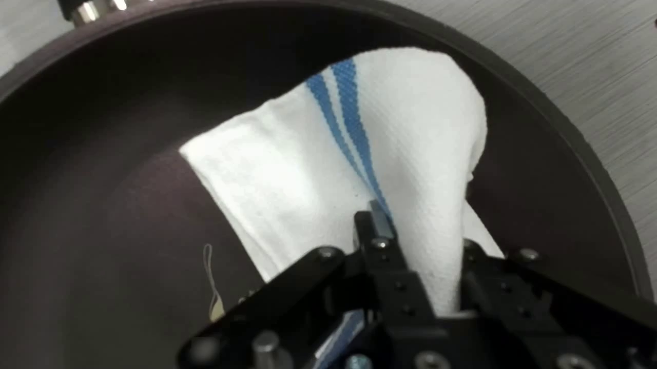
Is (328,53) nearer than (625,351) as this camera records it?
No

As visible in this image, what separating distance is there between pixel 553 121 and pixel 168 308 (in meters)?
0.206

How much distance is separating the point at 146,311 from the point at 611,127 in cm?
27.3

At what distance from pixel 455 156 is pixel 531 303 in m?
0.052

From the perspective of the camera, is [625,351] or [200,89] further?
[200,89]

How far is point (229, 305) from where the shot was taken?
20.3 cm

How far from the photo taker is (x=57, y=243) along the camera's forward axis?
193mm

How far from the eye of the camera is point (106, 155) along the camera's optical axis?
0.188 meters

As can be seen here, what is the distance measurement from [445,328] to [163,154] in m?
0.164

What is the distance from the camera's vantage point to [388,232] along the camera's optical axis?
0.140m

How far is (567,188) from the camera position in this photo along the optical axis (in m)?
0.168

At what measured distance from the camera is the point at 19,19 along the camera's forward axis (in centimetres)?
19.7

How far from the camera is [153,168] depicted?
0.641ft

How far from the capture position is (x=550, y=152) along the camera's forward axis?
16.4 cm

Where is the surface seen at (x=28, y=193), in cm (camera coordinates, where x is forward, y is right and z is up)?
(17.9, -14.3, -0.4)

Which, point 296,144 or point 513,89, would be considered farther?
point 296,144

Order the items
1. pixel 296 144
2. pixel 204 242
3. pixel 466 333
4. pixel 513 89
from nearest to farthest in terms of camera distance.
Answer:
pixel 466 333 → pixel 513 89 → pixel 296 144 → pixel 204 242

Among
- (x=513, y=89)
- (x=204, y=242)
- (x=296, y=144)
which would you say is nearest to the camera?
(x=513, y=89)

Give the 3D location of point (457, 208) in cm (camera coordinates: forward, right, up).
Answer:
(12.6, 4.3, -0.8)

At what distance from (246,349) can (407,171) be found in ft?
0.249

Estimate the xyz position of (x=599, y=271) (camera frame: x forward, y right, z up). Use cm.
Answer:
(17.3, 12.4, -4.0)

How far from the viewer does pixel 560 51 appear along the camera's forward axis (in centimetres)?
20.6

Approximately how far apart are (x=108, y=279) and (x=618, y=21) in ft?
1.009
